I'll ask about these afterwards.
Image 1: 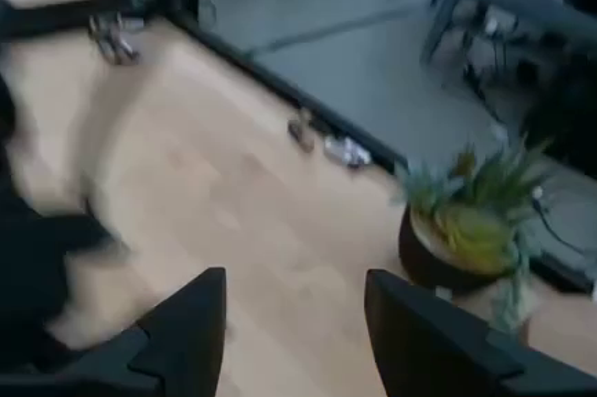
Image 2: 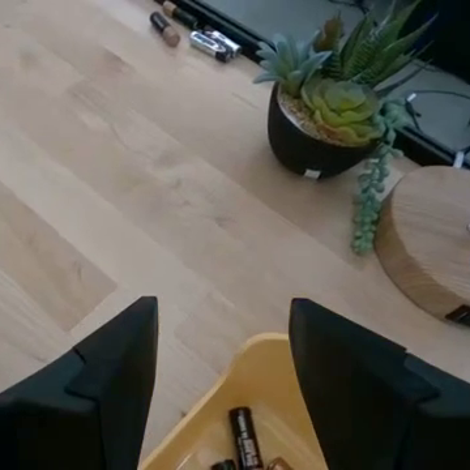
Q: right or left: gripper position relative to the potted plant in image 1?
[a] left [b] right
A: a
